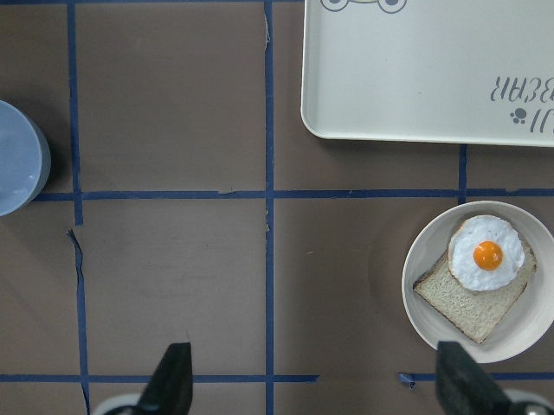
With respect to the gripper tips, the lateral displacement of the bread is 22.7 cm to the right.
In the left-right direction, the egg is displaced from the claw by 23.0 cm to the right.
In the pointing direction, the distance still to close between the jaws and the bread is 32.5 cm.
